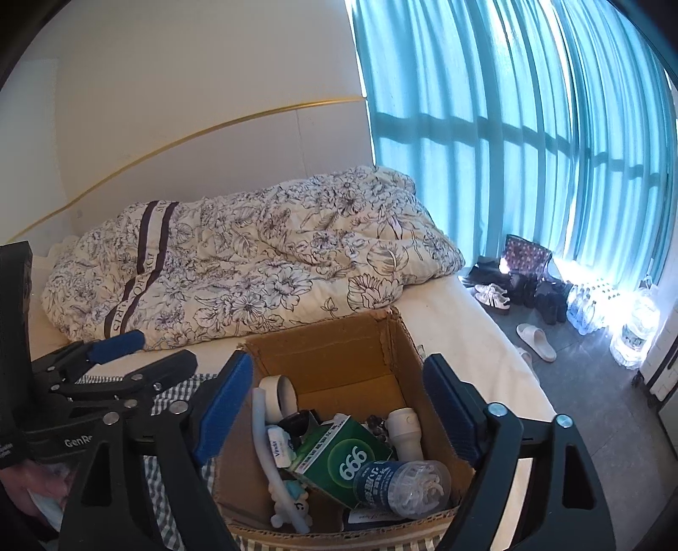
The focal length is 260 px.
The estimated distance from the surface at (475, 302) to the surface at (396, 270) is 8.0 inches.
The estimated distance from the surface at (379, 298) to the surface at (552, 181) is 66.7 inches.
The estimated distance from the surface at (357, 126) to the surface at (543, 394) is 47.2 inches.
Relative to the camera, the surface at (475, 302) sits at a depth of 21.1 inches.
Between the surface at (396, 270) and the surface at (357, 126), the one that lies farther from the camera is the surface at (357, 126).
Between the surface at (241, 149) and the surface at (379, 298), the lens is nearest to the surface at (379, 298).
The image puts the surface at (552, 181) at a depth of 48.2 inches.
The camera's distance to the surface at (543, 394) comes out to 12.0 inches.
